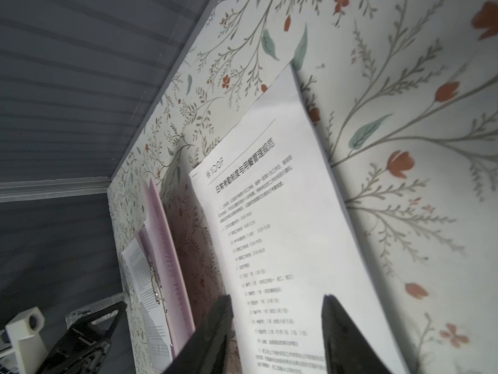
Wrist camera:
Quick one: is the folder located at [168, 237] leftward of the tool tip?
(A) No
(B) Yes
(B) Yes
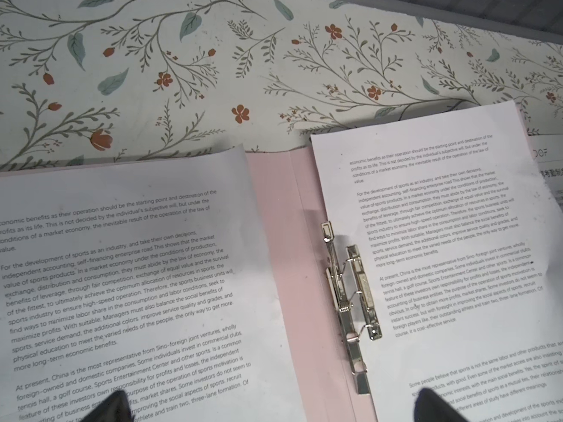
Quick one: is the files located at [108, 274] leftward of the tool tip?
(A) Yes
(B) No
(A) Yes
